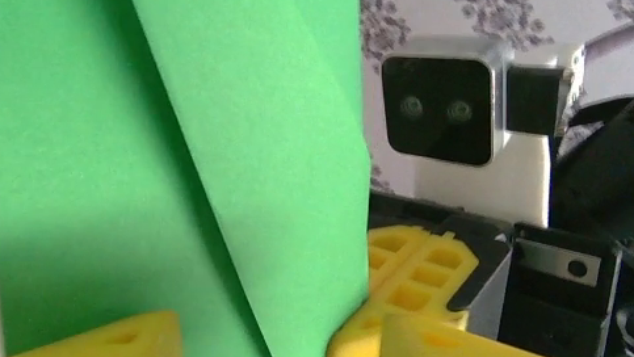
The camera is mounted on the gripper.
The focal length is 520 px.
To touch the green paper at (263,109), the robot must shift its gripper 0.4 cm to the left, 3.5 cm up and 2.5 cm forward.
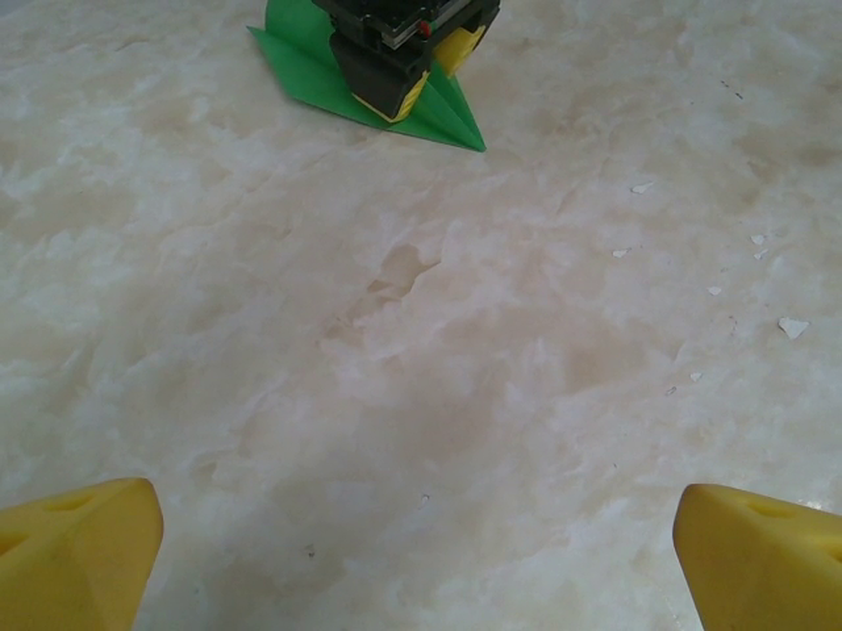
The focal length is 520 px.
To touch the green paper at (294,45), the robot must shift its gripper 9.1 cm to the left, 8.8 cm up and 35.8 cm forward.
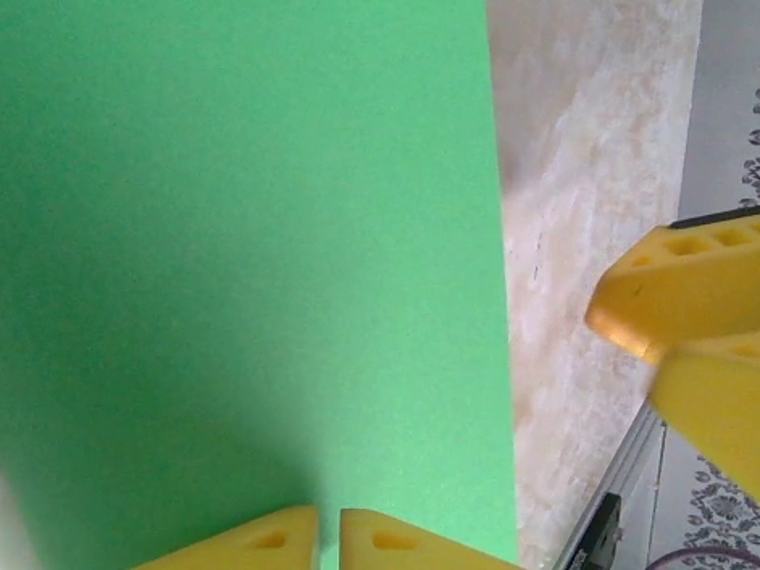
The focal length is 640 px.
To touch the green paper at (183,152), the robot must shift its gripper 1.6 cm to the left, 5.7 cm up and 0.1 cm forward.
